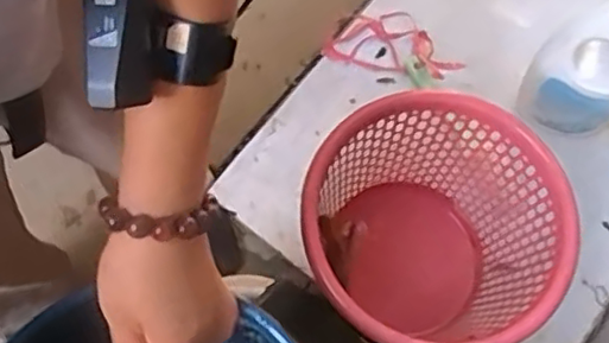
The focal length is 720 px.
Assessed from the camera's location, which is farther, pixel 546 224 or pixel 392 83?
pixel 392 83

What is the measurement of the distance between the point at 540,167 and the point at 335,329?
0.932 ft

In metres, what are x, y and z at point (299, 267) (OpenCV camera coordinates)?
(-0.006, 0.114, 0.860)

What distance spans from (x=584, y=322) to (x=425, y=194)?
0.230 m

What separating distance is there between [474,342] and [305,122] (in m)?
0.379

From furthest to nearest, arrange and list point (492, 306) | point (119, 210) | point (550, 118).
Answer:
point (550, 118) > point (492, 306) > point (119, 210)

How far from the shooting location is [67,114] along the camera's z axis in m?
0.665

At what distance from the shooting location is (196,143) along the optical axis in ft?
1.395

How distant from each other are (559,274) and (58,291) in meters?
0.761

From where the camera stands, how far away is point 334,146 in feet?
2.201

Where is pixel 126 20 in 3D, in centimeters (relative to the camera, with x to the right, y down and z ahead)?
(-9.0, -7.6, 35.7)

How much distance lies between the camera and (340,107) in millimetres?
910

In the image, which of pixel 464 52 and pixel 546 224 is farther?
pixel 464 52

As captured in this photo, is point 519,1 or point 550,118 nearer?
point 550,118

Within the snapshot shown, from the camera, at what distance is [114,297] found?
0.437m

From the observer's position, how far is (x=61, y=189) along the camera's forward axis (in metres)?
1.265

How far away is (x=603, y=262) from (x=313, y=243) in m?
0.414

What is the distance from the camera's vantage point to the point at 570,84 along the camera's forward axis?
79.5 centimetres

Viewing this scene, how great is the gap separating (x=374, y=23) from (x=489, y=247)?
329mm

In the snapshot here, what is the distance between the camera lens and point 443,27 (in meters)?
0.941

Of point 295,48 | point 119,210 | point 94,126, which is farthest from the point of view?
point 295,48

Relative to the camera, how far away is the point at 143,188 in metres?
0.420

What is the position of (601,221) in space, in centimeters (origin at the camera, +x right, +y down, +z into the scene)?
(35.5, 5.9, 87.7)
